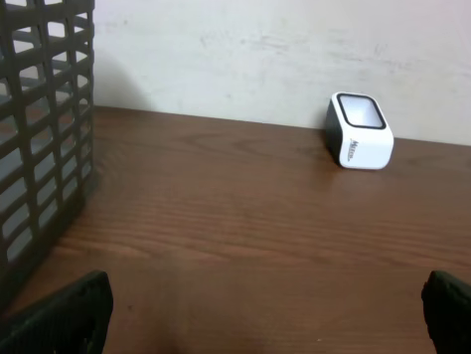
(1) Is the separation between the dark grid basket seen at <18, 37> and the tool tip below 40 cm? Yes or no?
Solution: yes
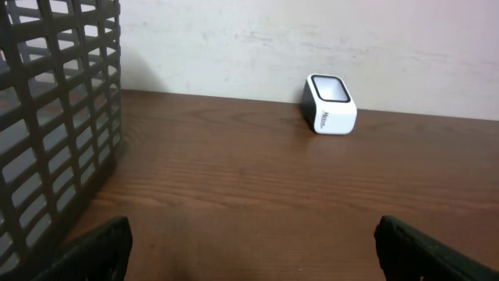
(2) Is the separation between the dark grid basket seen at <61, 94> and the tool tip below 14 cm? Yes or no?
Solution: no
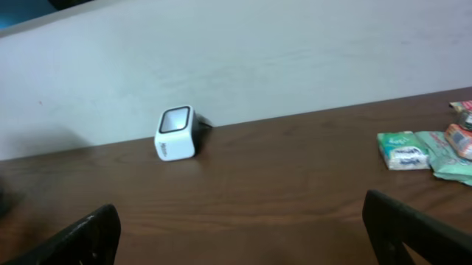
(3) Is the separation between the teal packet seen at <451, 166> and the tool tip below 30 cm? Yes or no?
Solution: no
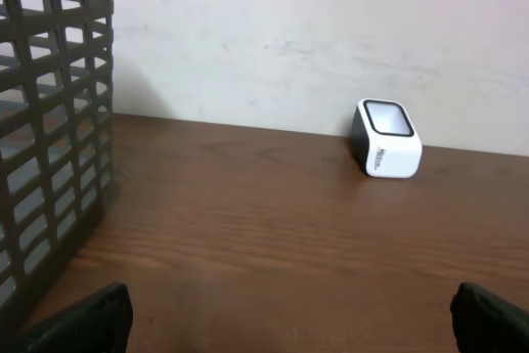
(4) Is the separation between the dark grid basket seen at <21, 82> and the tool tip below 24 cm? Yes or no?
Solution: yes
